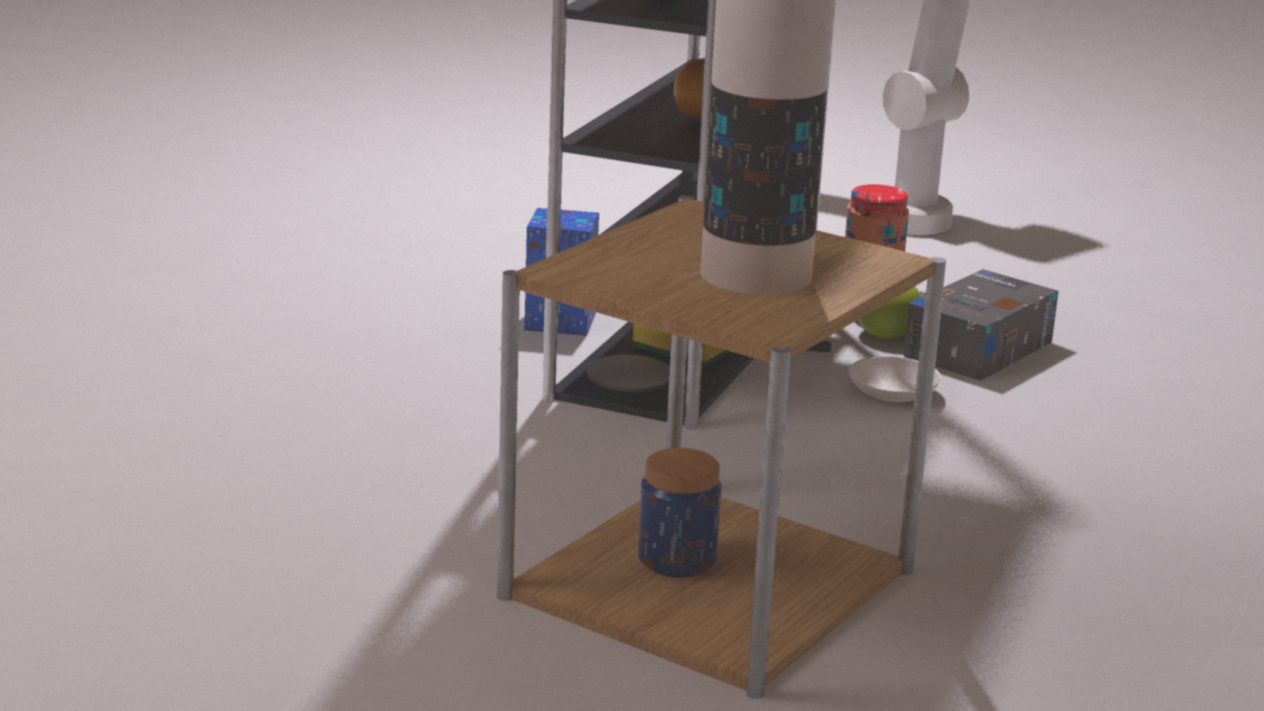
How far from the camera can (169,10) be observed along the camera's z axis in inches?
141.76

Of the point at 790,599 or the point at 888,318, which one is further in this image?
the point at 888,318

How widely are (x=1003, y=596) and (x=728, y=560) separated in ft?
0.778

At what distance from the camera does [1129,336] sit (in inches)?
90.04

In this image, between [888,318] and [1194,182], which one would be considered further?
[1194,182]

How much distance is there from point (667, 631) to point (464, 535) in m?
0.250

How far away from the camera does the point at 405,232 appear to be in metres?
2.519

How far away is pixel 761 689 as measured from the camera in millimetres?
1534

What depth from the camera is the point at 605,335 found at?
87.50 inches

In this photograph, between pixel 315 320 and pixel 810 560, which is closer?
pixel 810 560

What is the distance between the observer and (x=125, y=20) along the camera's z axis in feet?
11.536

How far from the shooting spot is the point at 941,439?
199.8 centimetres

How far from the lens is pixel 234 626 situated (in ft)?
5.261

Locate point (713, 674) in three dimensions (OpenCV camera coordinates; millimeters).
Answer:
(64, 250, 1560)

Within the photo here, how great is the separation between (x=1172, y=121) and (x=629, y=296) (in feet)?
6.219

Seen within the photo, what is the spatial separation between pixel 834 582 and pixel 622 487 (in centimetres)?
26.4

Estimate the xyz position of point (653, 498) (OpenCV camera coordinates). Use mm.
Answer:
(18, 119, 1660)
